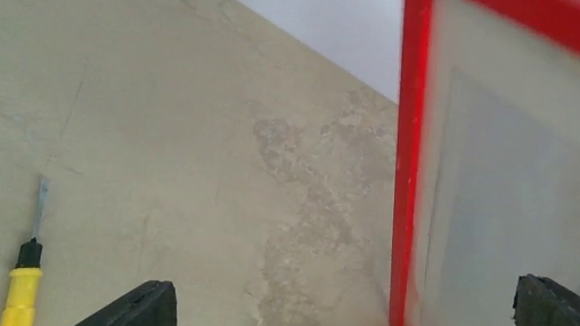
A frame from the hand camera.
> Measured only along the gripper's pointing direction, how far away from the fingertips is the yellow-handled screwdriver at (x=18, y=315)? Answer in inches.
5.4 in
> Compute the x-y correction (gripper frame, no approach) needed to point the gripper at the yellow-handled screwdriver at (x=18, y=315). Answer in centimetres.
left: 21.3 cm and down: 15.2 cm
